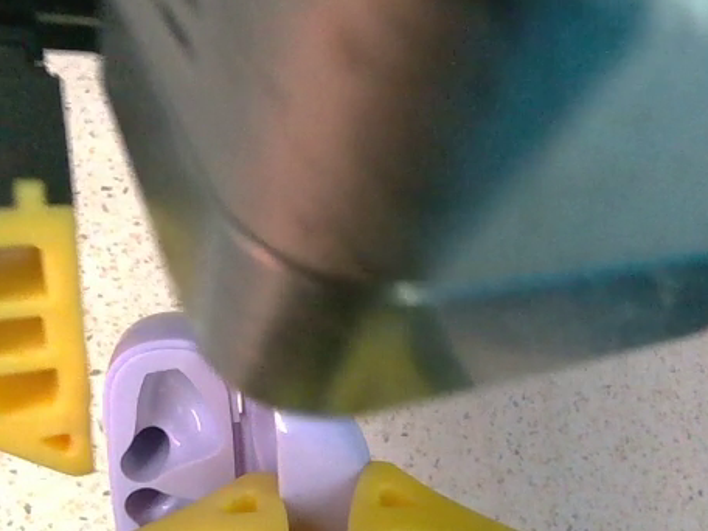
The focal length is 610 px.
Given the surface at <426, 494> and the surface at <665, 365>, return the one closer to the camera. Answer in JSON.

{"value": "surface at <426, 494>"}

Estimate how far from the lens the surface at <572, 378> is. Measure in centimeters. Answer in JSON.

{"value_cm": 40.3}

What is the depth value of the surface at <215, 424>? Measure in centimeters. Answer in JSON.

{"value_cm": 9.5}

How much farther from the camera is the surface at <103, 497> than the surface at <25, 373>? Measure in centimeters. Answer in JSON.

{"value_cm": 20.5}

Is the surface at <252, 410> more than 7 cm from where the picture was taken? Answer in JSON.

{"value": true}

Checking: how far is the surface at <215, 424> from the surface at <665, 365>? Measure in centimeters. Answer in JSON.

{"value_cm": 41.1}

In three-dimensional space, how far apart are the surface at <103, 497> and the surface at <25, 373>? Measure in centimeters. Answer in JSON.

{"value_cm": 24.1}

